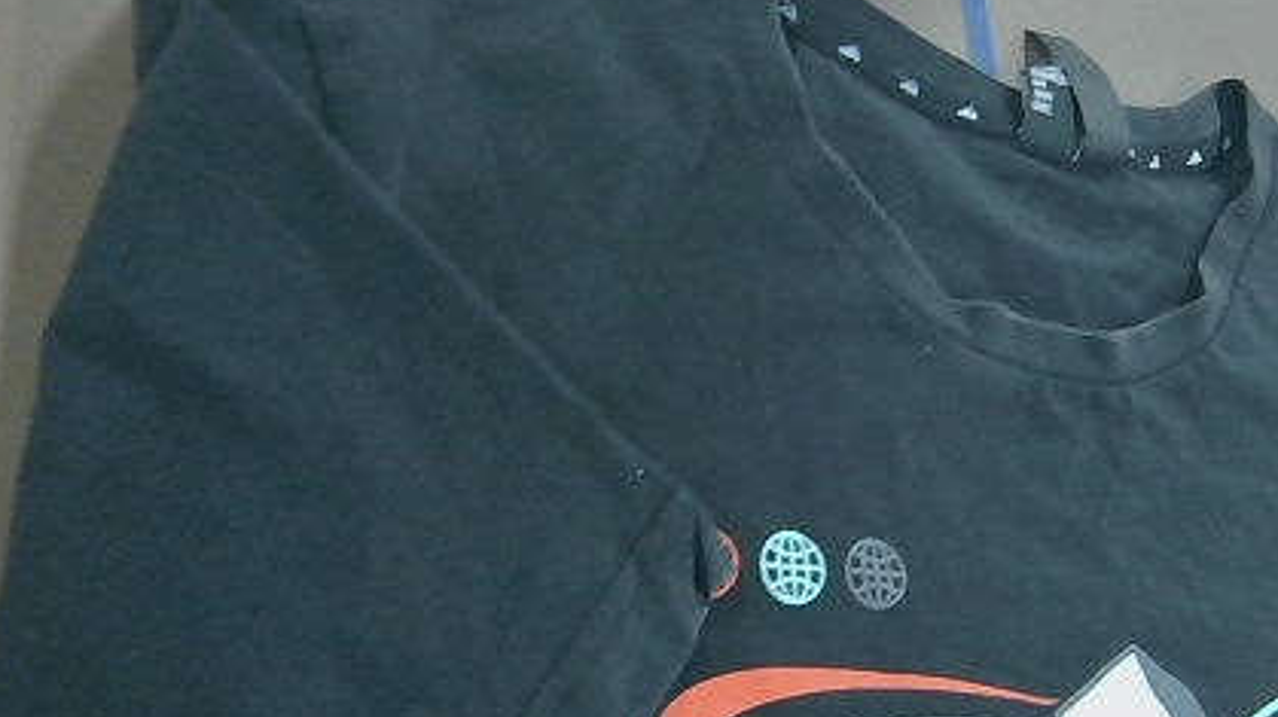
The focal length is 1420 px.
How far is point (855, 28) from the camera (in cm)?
40.6
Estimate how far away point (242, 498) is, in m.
0.270
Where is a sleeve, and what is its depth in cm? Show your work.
Location: (349, 605)
Edges: (11, 551), (674, 674)
Apparent size = √((674 − 11)² + (674 − 551)²) = 674 px
Actual size ≈ 12.9 cm
Depth = focal length × actual size ÷ apparent size = 1420 × 12.9 ÷ 674 = 27.2 cm
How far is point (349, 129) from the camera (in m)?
0.305
